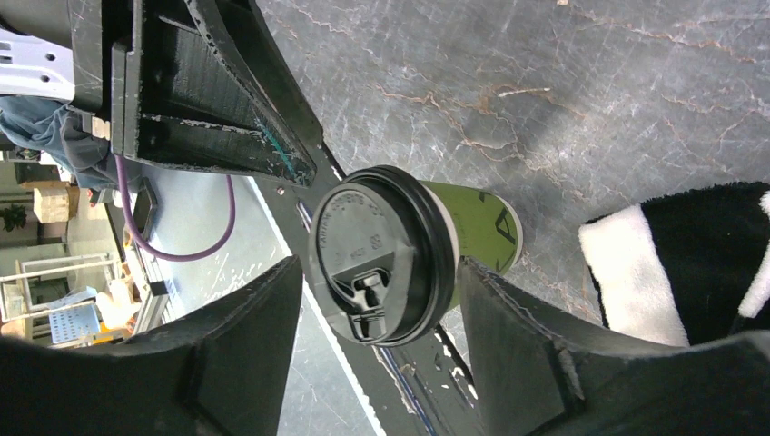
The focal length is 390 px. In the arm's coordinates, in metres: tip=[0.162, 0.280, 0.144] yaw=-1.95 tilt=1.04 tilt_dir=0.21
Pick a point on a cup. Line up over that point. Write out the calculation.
Cup: pixel (399, 224)
Going straight down, the gripper lands at: (403, 258)
Gap right in the image ≈ -0.002 m
Gap up in the image ≈ 0.013 m
Image right, in the arm's axes = (cos(yaw), sin(yaw)) = (cos(-1.95), sin(-1.95)) = (-0.370, -0.929)
Image up, in the arm's axes = (-sin(yaw), cos(yaw)) = (0.929, -0.370)
Move = gap right × image right + gap up × image up = -0.002 × (-0.370, -0.929) + 0.013 × (0.929, -0.370) = (0.013, -0.003) m
Target = tip + move = (0.162, 0.280) + (0.013, -0.003) = (0.175, 0.277) m
Length of the move = √(0.013² + (-0.003)²) = 0.013 m
Lined up before moving (within 0.02 m)? 0.013 < 0.02, so yes
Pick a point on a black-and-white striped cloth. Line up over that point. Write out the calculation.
Black-and-white striped cloth: pixel (677, 252)
Going straight down, the gripper lands at: (403, 258)
Gap right in the image ≈ 0.078 m
Gap up in the image ≈ -0.002 m
Image right, in the arm's axes = (cos(yaw), sin(yaw)) = (cos(-1.95), sin(-1.95)) = (-0.370, -0.929)
Image up, in the arm's axes = (-sin(yaw), cos(yaw)) = (0.929, -0.370)
Move = gap right × image right + gap up × image up = 0.078 × (-0.370, -0.929) + (-0.002) × (0.929, -0.370) = (-0.031, -0.072) m
Target = tip + move = (0.162, 0.280) + (-0.031, -0.072) = (0.131, 0.208) m
Length of the move = √((-0.031)² + (-0.072)²) = 0.078 m
Lined up before moving (within 0.02 m)? 0.078 ≥ 0.02, so no
